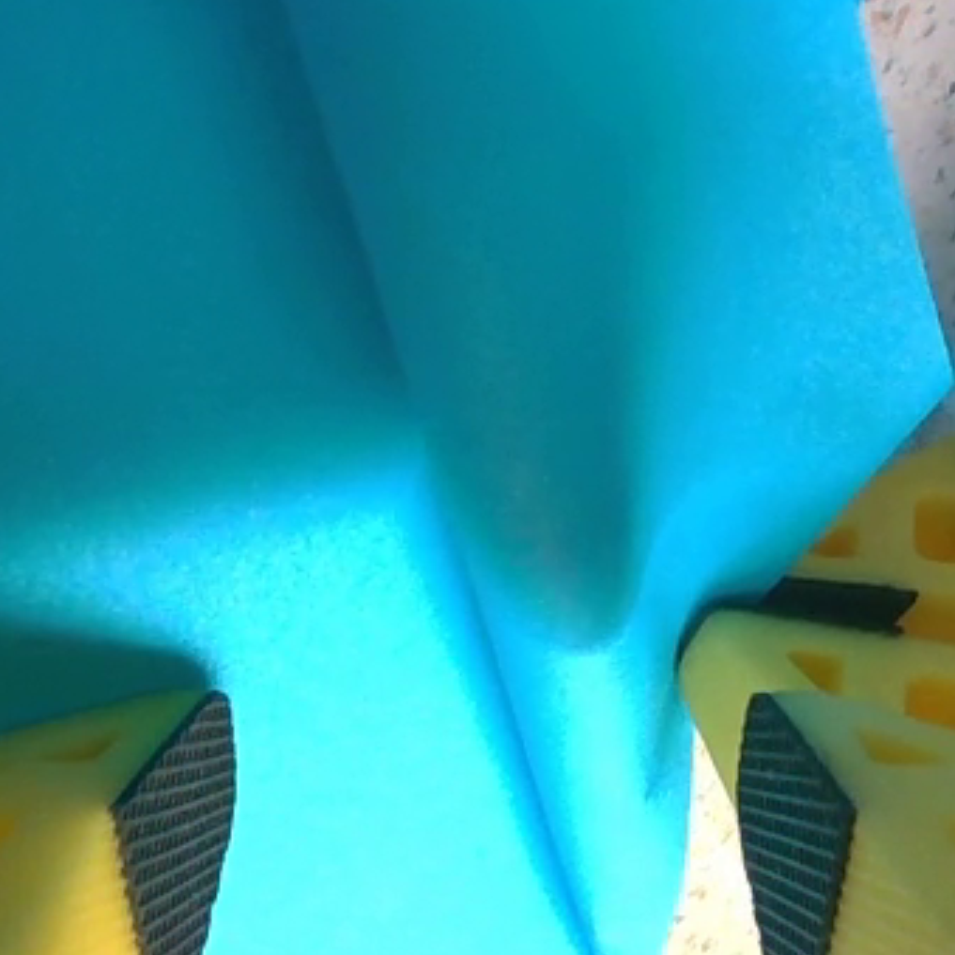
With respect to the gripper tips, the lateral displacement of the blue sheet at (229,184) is 0.6 in left.
